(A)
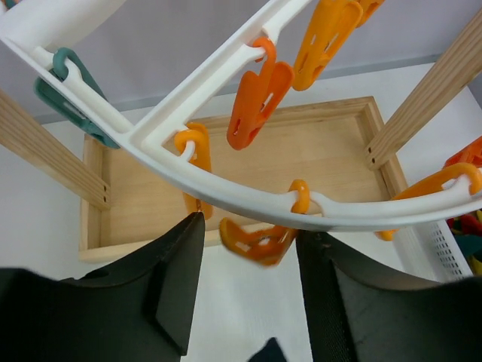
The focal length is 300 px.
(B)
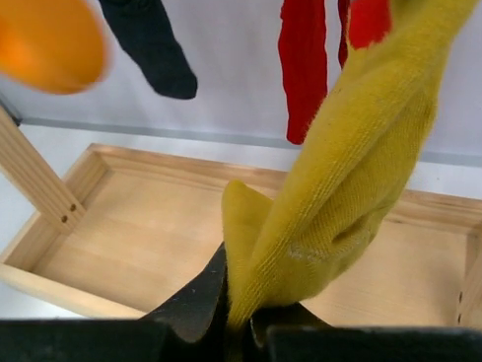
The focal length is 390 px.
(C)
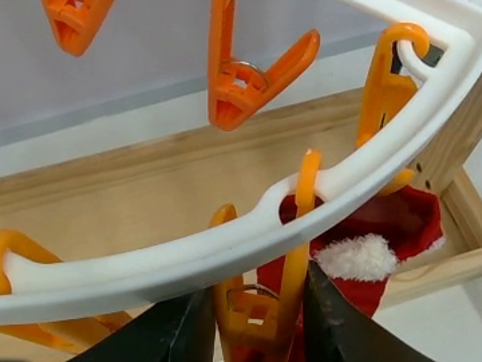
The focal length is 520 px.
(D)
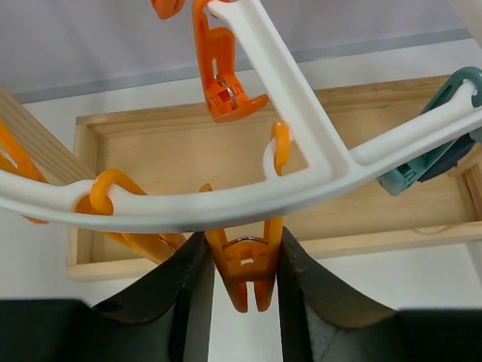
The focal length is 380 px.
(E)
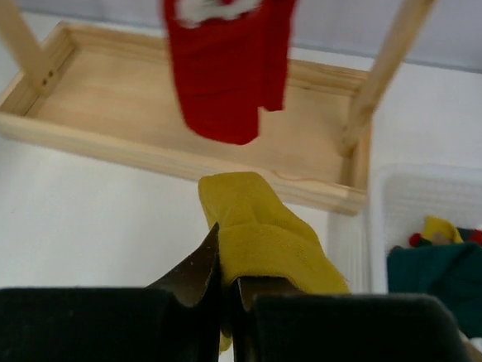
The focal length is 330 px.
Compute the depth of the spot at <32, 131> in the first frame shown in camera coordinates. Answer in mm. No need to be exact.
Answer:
approximately 342 millimetres
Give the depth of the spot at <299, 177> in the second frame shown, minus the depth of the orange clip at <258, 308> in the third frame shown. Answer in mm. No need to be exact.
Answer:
-49 millimetres
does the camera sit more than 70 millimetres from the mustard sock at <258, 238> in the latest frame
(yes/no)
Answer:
yes
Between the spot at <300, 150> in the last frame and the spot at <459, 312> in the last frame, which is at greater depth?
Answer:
the spot at <300, 150> in the last frame
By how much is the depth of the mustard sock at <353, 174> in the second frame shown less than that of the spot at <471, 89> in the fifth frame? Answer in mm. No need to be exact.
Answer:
494 millimetres
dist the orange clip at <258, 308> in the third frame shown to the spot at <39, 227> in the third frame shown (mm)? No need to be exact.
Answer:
approximately 490 millimetres
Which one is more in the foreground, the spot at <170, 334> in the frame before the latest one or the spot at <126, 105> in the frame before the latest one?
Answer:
the spot at <170, 334> in the frame before the latest one
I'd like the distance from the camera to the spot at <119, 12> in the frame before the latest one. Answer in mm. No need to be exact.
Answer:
approximately 534 millimetres
